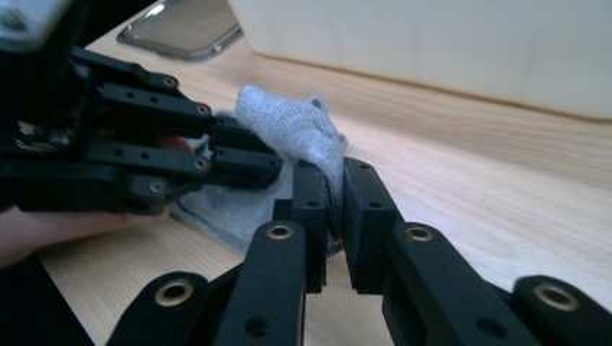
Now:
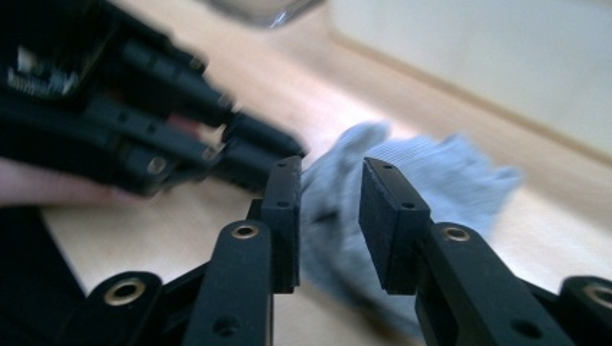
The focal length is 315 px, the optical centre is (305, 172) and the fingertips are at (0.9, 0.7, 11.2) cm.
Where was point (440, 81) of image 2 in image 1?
[335, 67]
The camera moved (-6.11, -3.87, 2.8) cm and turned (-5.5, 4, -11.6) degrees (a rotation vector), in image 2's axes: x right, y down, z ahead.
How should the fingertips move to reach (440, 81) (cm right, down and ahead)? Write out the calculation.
In image 1: (335, 67)
Lens distortion: small
With the camera's turn undone = (335, 67) rotated by (5.5, -4, 11.6) degrees = (338, 40)
Shift in x = 338 - 440 = -102 px
Pixels from centre = 338 - 305 = 33 px
Depth = (focal length * move right - pixels from centre * move ahead) / shift = (315 * (-6.11) - 33 * 2.8) / (-102) = (-1924.65 - 92.4) / (-102) = -2017.05 / (-102) = 19.8 cm
Right of the camera = (x - centre x) * depth / focal length = (440 - 305) * 19.8 / 315 = 8.5 cm
Down from the camera = (y - centre y) * depth / focal length = (81 - 172) * 19.8 / 315 = -5.7 cm
Offset = (right, down, depth) - fingertips = (8.5, -5.7, 19.8) - (0.9, 0.7, 11.2) = (7.6, -6.4, 8.6) cm
Between the fingers? no
